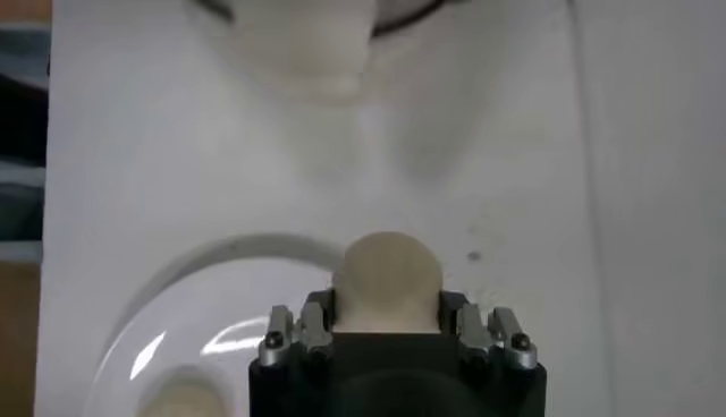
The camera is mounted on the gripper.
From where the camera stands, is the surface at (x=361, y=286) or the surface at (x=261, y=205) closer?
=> the surface at (x=361, y=286)
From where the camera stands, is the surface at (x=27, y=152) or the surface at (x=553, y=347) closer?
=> the surface at (x=553, y=347)
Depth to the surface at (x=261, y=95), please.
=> about 43.3 centimetres
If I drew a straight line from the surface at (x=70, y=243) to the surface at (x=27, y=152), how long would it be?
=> about 54.8 centimetres
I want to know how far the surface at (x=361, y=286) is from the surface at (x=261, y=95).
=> about 30.3 centimetres
